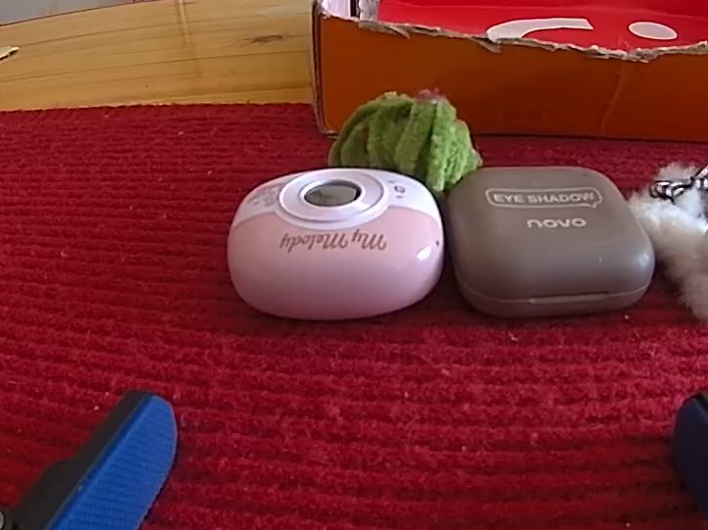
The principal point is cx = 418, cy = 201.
Express the location of the green plush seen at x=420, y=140 relative to the camera as a 3D vector in cm, with the axes being x right, y down, z forward. (-0.1, -2.2, 15.4)
